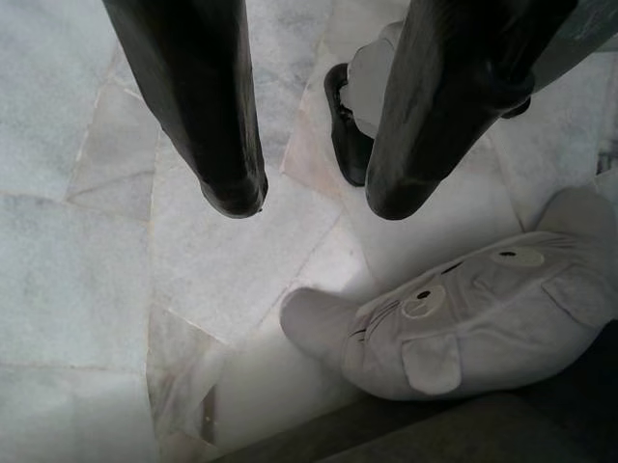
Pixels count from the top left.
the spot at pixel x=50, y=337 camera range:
0.629 metres
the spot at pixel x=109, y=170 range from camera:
0.615 metres
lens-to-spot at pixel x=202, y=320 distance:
0.631 metres
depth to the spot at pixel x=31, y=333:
0.628 metres
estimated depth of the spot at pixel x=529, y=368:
0.382 metres
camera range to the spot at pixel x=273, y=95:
0.613 metres
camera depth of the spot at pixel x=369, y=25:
0.613 metres
